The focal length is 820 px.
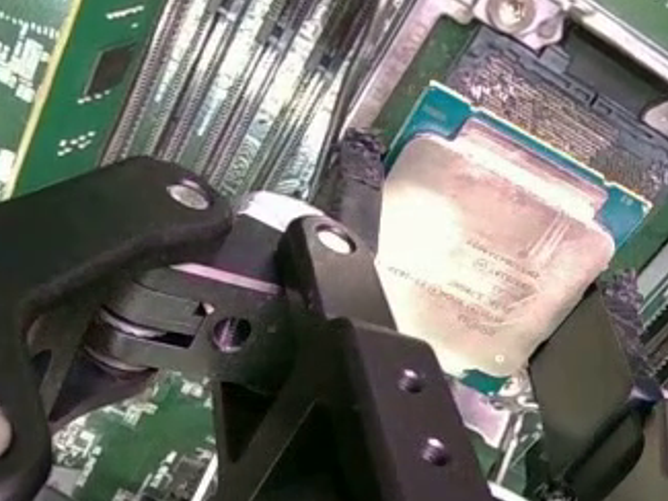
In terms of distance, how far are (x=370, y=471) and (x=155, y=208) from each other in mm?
45

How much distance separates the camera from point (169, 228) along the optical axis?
0.10 metres

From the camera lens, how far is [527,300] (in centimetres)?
14.8

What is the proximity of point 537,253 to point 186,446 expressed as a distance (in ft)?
0.39

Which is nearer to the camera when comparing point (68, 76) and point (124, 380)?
point (124, 380)

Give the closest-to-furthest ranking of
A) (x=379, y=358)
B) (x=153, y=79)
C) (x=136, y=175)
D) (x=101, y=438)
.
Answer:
1. (x=379, y=358)
2. (x=136, y=175)
3. (x=153, y=79)
4. (x=101, y=438)

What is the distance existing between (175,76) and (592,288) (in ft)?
0.29

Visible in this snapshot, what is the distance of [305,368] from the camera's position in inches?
3.66

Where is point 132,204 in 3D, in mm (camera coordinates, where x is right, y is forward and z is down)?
(-24, 100, -5)

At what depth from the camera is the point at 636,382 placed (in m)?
0.12

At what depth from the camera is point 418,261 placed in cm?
14.6

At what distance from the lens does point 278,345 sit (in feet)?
0.36

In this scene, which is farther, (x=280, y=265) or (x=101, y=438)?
(x=101, y=438)

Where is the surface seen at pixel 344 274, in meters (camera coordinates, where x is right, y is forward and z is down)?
(0.001, 0.104, 0.003)

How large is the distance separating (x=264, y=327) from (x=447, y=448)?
3.7 centimetres

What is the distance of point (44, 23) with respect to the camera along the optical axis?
0.17 meters

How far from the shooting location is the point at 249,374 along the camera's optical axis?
110 millimetres

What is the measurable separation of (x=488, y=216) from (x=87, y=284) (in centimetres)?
7.5

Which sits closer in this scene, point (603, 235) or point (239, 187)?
point (603, 235)

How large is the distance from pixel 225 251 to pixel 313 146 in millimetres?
63

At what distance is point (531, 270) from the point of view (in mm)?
145

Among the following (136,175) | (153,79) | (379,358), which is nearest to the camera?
(379,358)

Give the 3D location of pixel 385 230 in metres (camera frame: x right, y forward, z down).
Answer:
(0.009, 0.143, -0.003)
